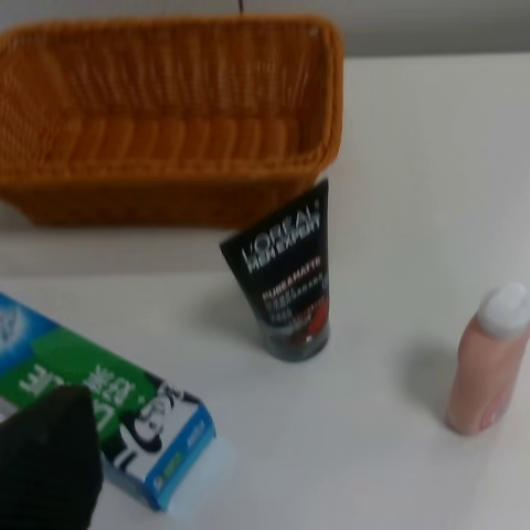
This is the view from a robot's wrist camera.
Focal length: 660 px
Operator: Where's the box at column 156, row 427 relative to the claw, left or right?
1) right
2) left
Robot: 2) left
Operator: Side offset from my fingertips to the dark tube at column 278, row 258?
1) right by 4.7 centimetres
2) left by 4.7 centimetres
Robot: 2) left by 4.7 centimetres
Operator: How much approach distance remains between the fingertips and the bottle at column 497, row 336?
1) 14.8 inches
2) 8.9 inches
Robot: 2) 8.9 inches
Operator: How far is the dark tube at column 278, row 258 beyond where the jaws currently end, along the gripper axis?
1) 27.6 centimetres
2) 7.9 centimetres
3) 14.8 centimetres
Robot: 1) 27.6 centimetres
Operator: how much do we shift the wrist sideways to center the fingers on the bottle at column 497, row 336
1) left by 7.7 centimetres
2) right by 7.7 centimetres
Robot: 2) right by 7.7 centimetres
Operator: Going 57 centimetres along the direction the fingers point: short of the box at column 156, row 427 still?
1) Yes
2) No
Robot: 2) No
